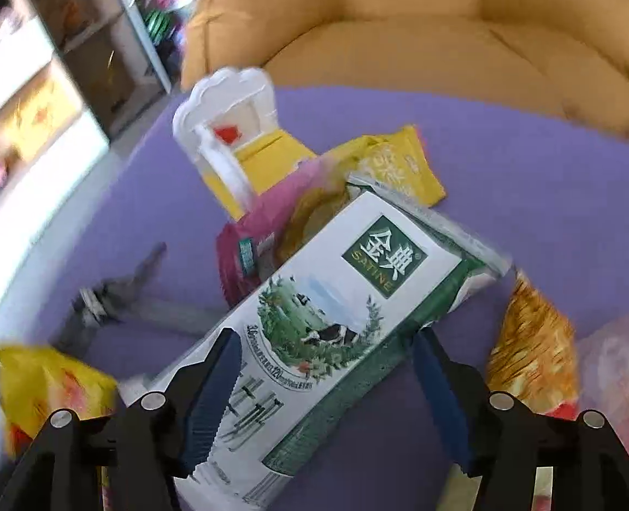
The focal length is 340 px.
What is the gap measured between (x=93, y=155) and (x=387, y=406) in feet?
5.43

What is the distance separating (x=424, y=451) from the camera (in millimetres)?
117

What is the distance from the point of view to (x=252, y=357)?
0.11 m

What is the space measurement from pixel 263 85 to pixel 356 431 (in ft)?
0.56

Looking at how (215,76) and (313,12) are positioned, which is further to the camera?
(313,12)

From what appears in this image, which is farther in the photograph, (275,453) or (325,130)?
(325,130)

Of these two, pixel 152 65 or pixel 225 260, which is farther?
pixel 152 65

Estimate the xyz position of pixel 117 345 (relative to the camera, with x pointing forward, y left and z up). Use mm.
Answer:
(163, 112, -51)

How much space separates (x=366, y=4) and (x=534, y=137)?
0.57 metres

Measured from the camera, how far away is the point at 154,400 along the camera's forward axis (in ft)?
0.24

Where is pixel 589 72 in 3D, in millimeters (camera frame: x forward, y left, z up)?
(292, -372, 250)

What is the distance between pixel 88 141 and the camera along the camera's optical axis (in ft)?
4.03

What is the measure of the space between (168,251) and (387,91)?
7.94 inches

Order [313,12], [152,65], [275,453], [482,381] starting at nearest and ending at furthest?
[482,381]
[275,453]
[313,12]
[152,65]

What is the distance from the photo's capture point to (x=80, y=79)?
112.7 centimetres

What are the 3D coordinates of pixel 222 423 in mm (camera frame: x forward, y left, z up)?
(105, 32, -59)

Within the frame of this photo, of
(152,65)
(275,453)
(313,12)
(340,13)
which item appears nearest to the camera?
(275,453)

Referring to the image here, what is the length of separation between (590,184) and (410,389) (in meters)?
0.19

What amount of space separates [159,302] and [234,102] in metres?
0.11

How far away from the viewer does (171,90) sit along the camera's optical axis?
1.51 meters

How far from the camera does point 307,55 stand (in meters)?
0.39

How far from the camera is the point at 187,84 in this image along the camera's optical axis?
427 mm

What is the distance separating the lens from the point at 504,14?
0.45m
